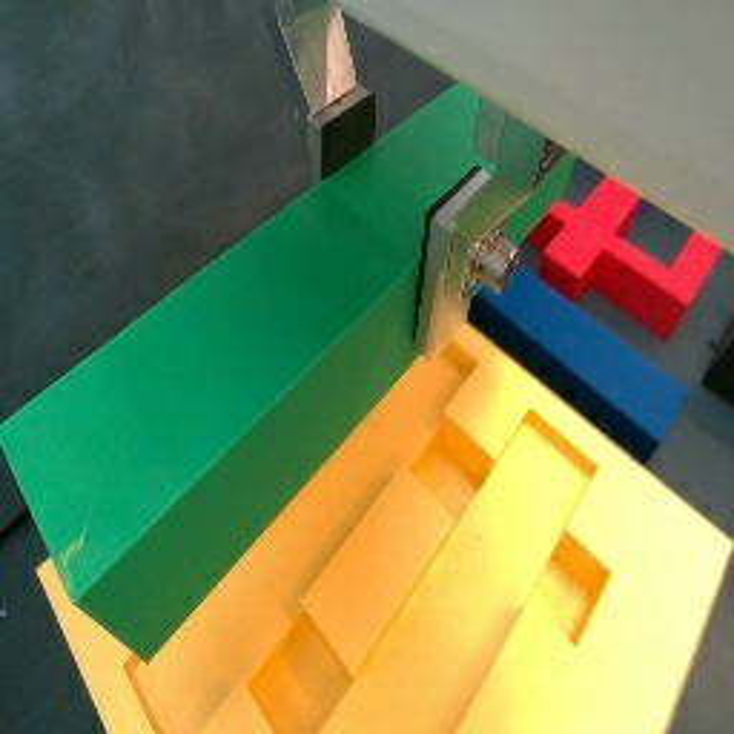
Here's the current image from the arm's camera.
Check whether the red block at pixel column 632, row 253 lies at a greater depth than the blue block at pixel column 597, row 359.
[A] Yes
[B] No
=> [A] Yes
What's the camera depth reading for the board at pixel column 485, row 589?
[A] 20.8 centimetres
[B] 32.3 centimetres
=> [A] 20.8 centimetres
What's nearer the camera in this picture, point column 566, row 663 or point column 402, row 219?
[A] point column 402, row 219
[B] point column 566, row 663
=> [A] point column 402, row 219
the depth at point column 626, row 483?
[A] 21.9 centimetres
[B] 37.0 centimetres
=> [A] 21.9 centimetres
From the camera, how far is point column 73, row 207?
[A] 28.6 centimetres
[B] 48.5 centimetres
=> [A] 28.6 centimetres
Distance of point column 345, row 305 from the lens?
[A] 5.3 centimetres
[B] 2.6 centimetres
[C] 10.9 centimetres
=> [C] 10.9 centimetres
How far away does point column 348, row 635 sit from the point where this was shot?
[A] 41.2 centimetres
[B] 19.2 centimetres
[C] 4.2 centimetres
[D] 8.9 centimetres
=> [B] 19.2 centimetres
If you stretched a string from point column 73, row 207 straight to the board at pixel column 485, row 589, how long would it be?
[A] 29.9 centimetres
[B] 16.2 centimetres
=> [A] 29.9 centimetres
